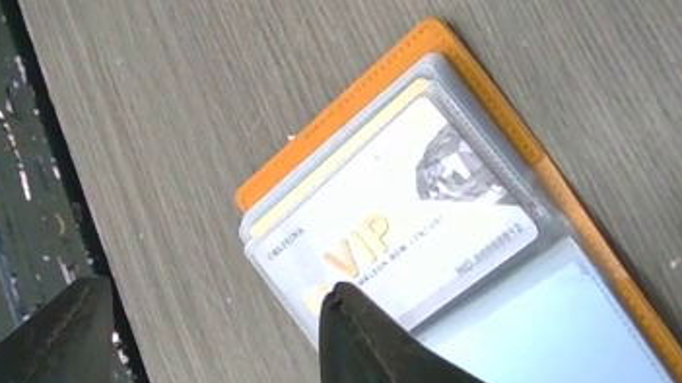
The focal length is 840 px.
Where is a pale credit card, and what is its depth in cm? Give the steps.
Location: (405, 224)
Endpoints: (331, 156), (443, 306)
Size in pixels = sqrt((443 - 331)^2 + (306 - 156)^2) = 187 px
Actual size: about 5.9 cm
Distance from the camera = focal length * actual size / size in pixels = 840 * 5.9 / 187 = 26.5 cm
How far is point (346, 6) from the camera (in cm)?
29.6
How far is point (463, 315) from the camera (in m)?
0.258
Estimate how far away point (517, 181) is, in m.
0.244
